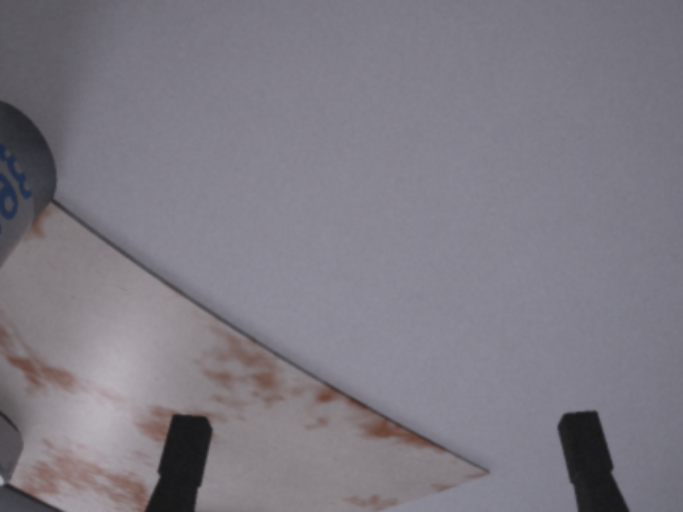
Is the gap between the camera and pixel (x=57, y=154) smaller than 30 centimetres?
Yes.
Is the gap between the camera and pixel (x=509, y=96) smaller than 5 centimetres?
No.
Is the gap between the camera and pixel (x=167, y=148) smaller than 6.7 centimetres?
No.
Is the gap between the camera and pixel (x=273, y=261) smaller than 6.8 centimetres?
No.
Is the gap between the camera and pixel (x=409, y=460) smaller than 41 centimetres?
Yes.
